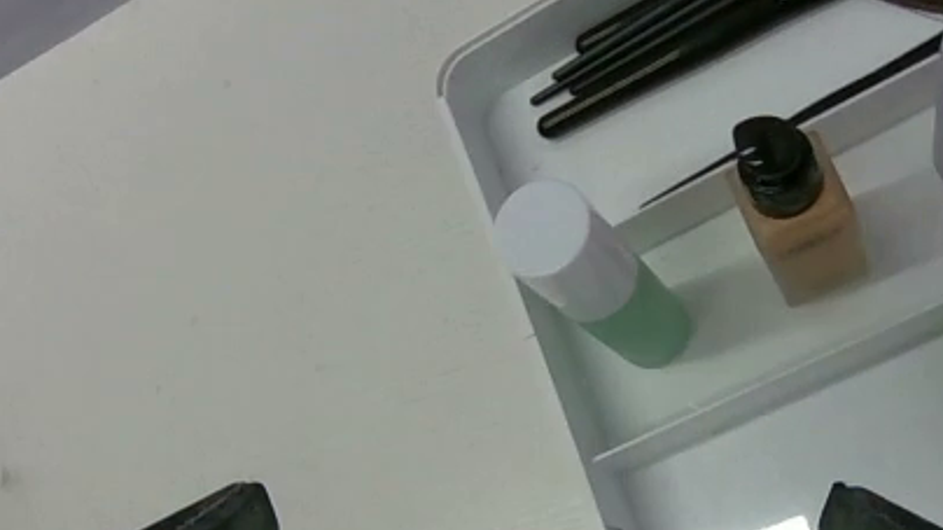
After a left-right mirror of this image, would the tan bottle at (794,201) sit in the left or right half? left
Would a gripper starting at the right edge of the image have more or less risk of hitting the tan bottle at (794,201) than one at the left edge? more
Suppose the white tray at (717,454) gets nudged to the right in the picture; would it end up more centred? no
